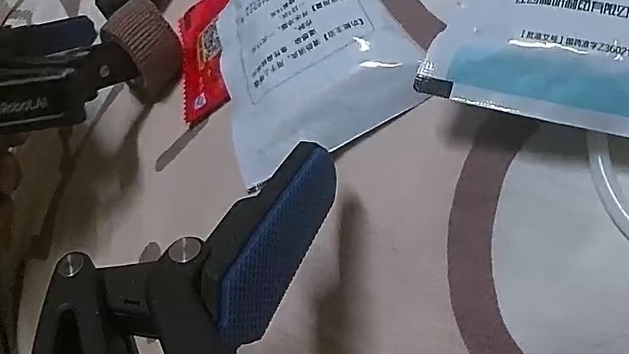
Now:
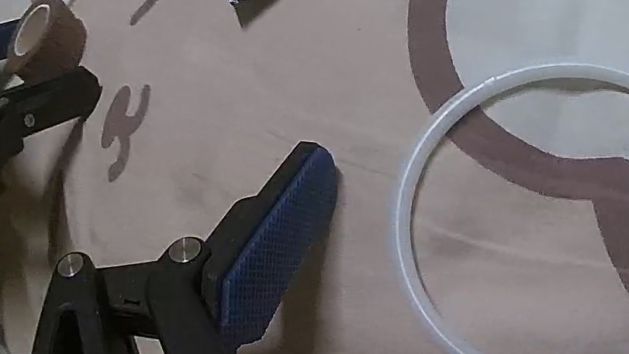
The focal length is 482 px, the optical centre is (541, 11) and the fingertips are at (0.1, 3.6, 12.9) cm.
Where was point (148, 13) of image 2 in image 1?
[171, 164]
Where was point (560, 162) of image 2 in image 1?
out of view
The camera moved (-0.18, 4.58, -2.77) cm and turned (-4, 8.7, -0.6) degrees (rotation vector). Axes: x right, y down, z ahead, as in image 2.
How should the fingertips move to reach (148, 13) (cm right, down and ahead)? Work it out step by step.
In image 1: (171, 164)
Lens distortion: too large to triangulate
Depth by eye ≈ 14.7 cm
Right of the camera ≈ -16.0 cm
Down from the camera ≈ 0.1 cm
From the fingertips = (right, down, depth) - fingertips = (-16.0, 0.1, 14.7) - (0.1, 3.6, 12.9) = (-16.1, -3.5, 1.8) cm
Would closing now pinch that exact spot? no
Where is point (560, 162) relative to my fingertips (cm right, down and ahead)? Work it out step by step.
In image 1: out of view, so can't triangulate
Depth by eye ≈ 10.9 cm
Right of the camera = (x - centre x) * depth / focal length = (560 - 541) * 10.9 / 482 = 0.4 cm
Down from the camera = (y - centre y) * depth / focal length = (162 - 11) * 10.9 / 482 = 3.4 cm
From the fingertips = (right, down, depth) - fingertips = (0.4, 3.4, 10.9) - (0.1, 3.6, 12.9) = (0.3, -0.2, -2.0) cm
Would closing now pinch that exact spot? yes
